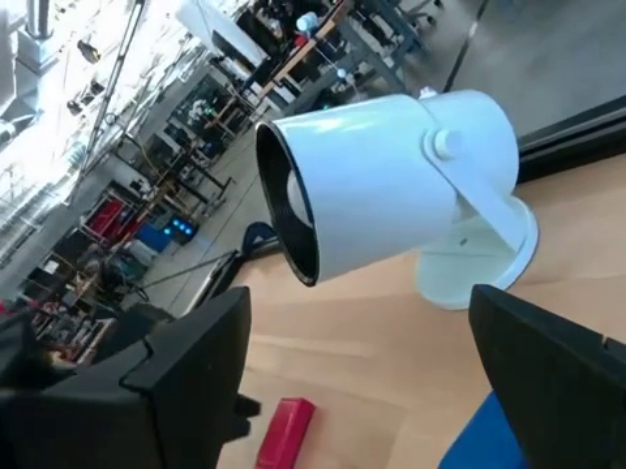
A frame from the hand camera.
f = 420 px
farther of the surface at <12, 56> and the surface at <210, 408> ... surface at <12, 56>
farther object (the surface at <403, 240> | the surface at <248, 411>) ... surface at <248, 411>
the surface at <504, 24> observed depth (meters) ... 2.78
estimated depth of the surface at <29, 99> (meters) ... 4.59
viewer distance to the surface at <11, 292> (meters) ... 4.81
